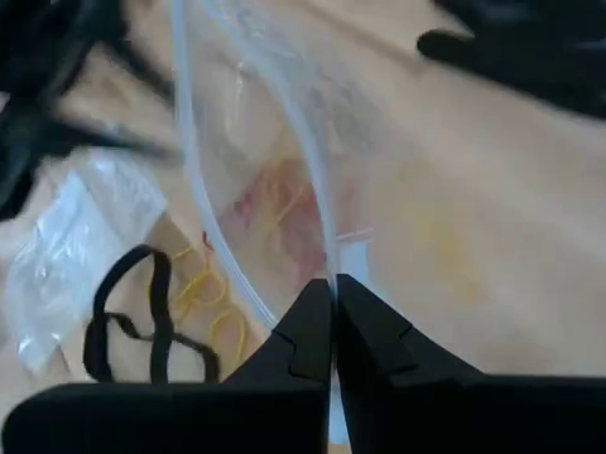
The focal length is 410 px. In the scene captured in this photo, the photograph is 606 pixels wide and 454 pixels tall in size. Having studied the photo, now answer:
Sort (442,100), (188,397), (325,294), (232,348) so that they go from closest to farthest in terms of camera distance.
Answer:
(188,397) < (325,294) < (442,100) < (232,348)

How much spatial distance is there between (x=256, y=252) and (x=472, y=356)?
0.161 meters

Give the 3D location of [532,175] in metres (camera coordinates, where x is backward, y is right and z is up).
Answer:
(-0.232, 0.128, 0.028)

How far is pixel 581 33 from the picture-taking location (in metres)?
0.224

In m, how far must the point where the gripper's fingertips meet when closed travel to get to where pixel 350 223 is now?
0.171

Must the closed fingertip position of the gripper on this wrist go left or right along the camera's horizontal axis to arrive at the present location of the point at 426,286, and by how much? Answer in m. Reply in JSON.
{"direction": "right", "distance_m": 0.066}

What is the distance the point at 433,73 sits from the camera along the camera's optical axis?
274 millimetres

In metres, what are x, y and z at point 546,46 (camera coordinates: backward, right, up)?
(-0.231, 0.135, 0.101)

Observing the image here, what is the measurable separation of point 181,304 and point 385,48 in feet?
0.824

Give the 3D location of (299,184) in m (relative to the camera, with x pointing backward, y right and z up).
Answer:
(-0.306, -0.003, 0.031)

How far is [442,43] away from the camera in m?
0.265

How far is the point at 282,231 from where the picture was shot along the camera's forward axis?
11.96 inches

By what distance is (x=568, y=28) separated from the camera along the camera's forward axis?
0.228m

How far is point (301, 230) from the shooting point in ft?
0.972

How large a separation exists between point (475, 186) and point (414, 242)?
48 mm

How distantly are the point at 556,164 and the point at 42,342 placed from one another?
46.7cm

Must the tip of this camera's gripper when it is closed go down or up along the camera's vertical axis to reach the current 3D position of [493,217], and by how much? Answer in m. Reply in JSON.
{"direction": "up", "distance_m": 0.024}

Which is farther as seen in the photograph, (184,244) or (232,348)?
(184,244)

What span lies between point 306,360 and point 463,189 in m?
0.212

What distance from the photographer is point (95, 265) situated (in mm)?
391

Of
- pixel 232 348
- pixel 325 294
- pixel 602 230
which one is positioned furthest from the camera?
pixel 232 348

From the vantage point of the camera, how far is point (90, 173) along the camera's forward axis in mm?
433

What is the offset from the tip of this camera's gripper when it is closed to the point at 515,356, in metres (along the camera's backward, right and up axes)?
(-0.106, 0.103, -0.049)

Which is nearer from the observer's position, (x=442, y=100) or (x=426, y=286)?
(x=426, y=286)

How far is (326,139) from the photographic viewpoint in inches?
11.90

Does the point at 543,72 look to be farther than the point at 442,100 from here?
No

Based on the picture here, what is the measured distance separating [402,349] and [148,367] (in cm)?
31.6
